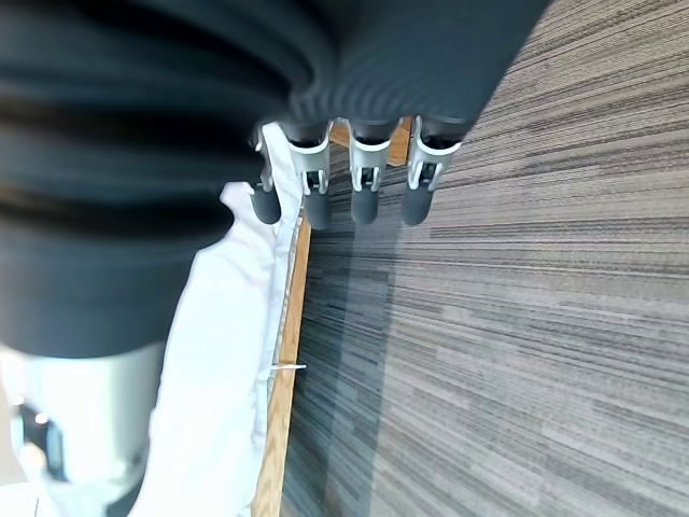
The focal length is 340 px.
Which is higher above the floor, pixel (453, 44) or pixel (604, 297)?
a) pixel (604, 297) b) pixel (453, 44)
b) pixel (453, 44)
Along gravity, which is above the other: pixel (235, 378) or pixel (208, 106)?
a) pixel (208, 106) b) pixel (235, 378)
a) pixel (208, 106)
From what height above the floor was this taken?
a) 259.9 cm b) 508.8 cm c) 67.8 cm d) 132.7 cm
c) 67.8 cm
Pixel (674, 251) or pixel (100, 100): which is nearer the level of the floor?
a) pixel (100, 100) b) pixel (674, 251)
b) pixel (674, 251)
